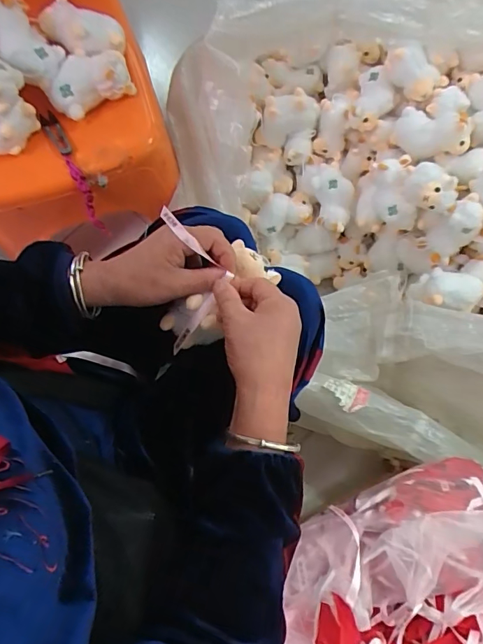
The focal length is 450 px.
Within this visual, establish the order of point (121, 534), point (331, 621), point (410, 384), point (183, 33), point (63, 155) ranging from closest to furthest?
1. point (121, 534)
2. point (331, 621)
3. point (63, 155)
4. point (410, 384)
5. point (183, 33)

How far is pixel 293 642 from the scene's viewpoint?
1.501ft

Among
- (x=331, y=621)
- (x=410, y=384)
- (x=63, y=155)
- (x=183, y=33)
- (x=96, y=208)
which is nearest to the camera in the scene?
(x=331, y=621)

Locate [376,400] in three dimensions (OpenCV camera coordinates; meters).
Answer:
(0.212, 0.123, 0.706)

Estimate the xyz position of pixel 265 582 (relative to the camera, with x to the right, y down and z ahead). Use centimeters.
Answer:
(1.8, 19.6, 33.8)

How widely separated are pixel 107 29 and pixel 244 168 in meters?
0.28

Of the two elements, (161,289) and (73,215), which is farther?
(73,215)

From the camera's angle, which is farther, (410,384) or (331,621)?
(410,384)

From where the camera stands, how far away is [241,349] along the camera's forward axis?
0.38 meters

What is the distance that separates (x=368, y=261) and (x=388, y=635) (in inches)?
24.36

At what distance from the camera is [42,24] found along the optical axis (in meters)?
0.66

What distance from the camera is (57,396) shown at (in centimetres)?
46.9

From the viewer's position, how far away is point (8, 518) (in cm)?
28.1

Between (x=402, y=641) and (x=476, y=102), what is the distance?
32.79 inches

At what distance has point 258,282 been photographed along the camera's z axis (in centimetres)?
42.8

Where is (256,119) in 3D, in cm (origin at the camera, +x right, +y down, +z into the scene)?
(2.8, -37.6, 83.4)

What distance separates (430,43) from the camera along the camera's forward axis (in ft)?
2.46

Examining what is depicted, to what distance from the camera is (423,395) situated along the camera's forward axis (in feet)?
2.68

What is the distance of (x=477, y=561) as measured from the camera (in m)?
0.57

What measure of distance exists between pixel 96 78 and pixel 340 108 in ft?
1.44

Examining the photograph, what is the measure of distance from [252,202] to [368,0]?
14.42 inches

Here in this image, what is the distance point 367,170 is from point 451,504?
0.60 meters
